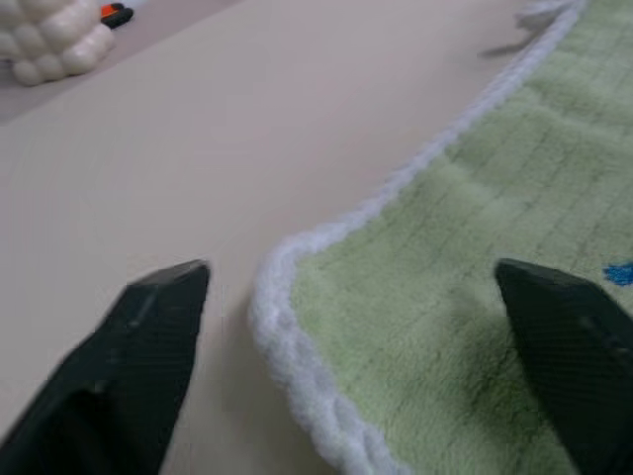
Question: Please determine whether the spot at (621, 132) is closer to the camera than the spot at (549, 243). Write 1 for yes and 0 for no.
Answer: 0

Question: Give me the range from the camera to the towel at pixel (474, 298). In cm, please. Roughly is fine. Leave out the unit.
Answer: 10

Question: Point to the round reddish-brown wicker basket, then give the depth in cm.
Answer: round reddish-brown wicker basket not visible

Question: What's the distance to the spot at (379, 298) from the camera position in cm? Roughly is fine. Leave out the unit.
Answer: 11

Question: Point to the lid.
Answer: not in frame

